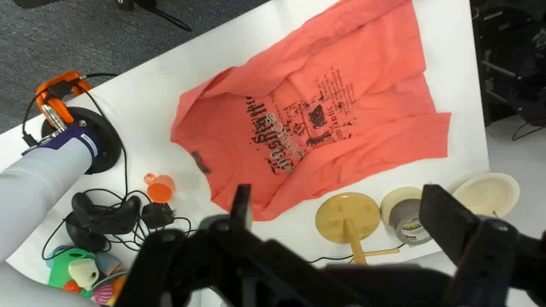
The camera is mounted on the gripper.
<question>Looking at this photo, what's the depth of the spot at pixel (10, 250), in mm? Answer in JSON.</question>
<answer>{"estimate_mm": 427}</answer>
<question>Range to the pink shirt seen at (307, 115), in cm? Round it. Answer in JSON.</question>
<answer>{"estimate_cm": 67}</answer>
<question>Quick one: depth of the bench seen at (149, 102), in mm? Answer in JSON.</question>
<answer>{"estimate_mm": 652}</answer>
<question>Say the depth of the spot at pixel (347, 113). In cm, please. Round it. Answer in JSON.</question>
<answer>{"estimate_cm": 67}</answer>
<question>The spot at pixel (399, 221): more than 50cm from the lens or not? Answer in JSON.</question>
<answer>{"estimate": true}</answer>
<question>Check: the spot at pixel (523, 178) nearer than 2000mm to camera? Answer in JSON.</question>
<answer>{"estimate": true}</answer>
